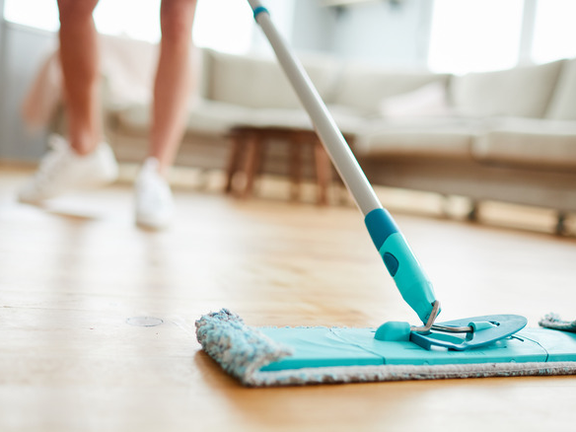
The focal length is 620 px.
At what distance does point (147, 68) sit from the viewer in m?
3.61

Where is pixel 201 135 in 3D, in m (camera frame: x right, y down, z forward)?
(-0.45, -0.42, 3.25)

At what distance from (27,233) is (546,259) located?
109 centimetres

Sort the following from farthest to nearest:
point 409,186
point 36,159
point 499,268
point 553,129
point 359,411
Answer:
1. point 36,159
2. point 409,186
3. point 553,129
4. point 499,268
5. point 359,411

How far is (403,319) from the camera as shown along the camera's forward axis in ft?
2.16

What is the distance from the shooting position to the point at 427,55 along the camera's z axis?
5.22 meters

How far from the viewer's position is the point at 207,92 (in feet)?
12.5

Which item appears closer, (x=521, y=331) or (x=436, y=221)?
(x=521, y=331)

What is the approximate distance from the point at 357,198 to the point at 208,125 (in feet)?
8.79

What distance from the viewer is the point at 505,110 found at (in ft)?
10.3

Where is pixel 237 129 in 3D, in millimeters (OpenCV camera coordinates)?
(-233, -395, 2839)

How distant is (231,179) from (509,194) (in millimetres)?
1276

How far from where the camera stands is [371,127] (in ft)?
10.7

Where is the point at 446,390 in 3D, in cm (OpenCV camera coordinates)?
(11, 12, 44)

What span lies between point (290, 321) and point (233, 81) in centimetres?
336

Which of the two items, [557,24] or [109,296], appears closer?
[109,296]

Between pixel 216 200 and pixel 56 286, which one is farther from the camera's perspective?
pixel 216 200

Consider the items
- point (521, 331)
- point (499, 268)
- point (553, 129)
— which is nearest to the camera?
point (521, 331)

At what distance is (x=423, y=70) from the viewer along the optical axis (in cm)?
381

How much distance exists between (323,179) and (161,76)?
142 cm

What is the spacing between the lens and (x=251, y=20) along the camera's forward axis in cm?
542

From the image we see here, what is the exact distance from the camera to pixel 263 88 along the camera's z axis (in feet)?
12.5

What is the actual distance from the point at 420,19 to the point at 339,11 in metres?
1.02
